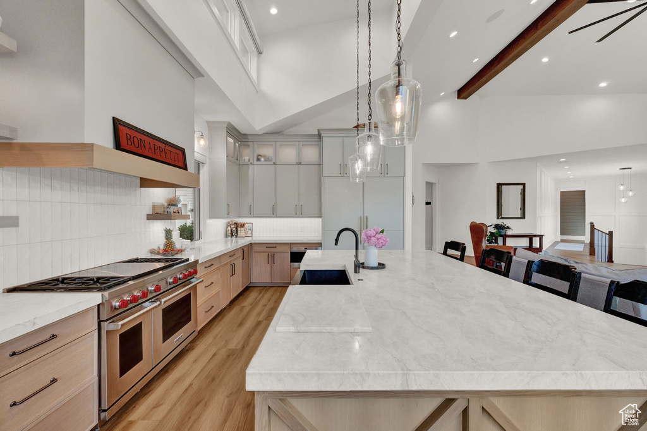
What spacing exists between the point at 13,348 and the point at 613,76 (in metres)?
8.66

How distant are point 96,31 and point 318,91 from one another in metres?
3.20

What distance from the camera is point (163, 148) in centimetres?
231

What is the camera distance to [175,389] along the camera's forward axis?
2.10 m

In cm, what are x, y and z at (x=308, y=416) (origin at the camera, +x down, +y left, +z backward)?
(60, 5, -85)

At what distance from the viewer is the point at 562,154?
21.2 feet

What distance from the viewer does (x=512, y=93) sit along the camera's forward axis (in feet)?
22.0

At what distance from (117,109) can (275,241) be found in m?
3.27

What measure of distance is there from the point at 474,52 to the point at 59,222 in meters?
5.85

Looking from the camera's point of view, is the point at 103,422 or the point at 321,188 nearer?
the point at 103,422

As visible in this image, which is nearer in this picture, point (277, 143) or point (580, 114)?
point (277, 143)

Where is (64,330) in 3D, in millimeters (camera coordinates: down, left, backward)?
(586, 1315, -1437)

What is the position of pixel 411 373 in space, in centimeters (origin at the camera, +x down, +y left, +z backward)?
(42, -24, -76)

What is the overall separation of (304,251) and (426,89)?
14.1ft

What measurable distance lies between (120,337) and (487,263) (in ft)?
9.86

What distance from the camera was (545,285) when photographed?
1957 millimetres

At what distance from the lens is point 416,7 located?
9.27 feet

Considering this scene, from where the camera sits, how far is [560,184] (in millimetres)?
10664

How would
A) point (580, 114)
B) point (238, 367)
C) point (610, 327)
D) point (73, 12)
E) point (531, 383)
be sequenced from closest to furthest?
point (531, 383) → point (610, 327) → point (73, 12) → point (238, 367) → point (580, 114)

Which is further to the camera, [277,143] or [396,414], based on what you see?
[277,143]

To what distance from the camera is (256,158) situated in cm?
514

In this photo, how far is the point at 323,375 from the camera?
754 millimetres

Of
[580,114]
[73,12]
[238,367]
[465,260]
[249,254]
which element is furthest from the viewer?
[465,260]
